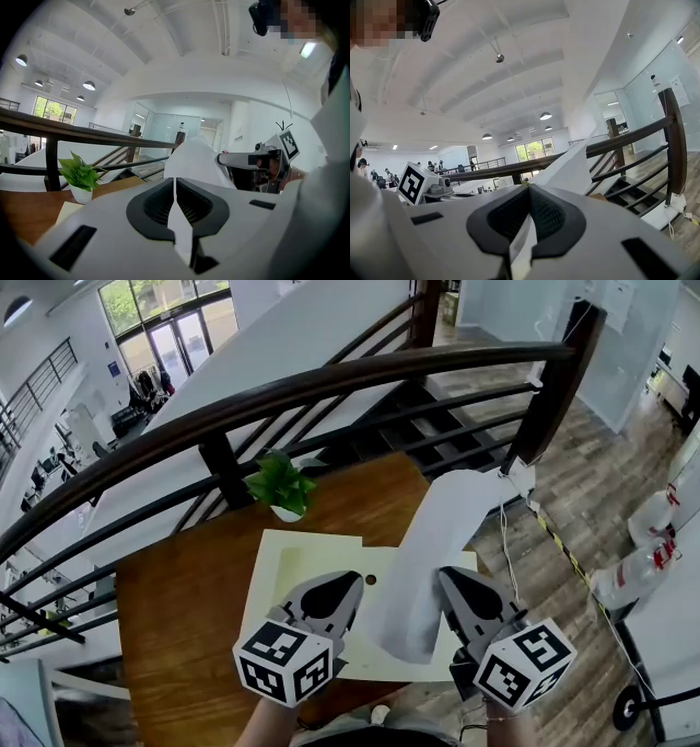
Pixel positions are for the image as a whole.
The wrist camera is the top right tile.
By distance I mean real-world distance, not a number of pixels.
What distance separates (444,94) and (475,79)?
1372 mm

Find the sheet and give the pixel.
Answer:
(577, 167)

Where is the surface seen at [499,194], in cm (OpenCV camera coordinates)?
(-2.4, 5.0, 8.3)

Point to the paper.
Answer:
(524, 247)

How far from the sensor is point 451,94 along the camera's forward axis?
2.98m

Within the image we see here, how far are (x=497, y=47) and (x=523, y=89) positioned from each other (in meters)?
2.00

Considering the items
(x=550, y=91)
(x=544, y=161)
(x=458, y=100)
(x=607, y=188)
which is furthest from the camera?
(x=550, y=91)

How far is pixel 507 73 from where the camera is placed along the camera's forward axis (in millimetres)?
2840

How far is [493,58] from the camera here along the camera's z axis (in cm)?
214.7

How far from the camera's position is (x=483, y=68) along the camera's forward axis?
242.1cm

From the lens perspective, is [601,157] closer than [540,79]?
Yes

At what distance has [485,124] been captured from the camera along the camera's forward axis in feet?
18.30

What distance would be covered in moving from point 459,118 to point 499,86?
277.3cm

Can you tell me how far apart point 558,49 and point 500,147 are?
5.55 metres

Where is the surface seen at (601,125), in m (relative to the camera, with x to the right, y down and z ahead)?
(2.465, -0.457, 2.615)

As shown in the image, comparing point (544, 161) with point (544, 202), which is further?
point (544, 161)

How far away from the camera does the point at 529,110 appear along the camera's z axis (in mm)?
5215

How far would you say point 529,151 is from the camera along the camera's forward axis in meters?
5.55

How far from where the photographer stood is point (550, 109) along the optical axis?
530.6 cm
